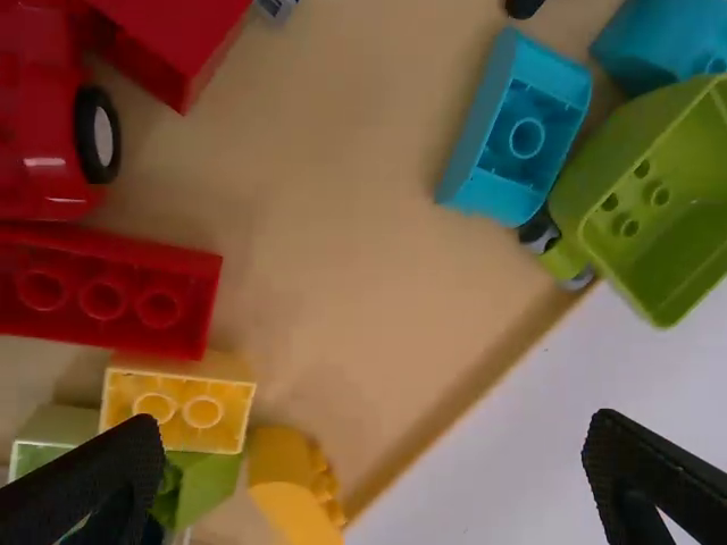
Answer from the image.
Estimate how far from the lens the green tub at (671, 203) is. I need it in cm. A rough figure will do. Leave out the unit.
17
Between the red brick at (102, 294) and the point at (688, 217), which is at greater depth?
point at (688, 217)
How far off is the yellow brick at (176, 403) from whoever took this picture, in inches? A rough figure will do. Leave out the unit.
6
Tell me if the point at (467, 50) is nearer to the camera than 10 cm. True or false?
False
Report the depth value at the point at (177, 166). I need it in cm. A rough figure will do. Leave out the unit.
15
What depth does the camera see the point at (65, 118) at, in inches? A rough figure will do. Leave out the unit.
4
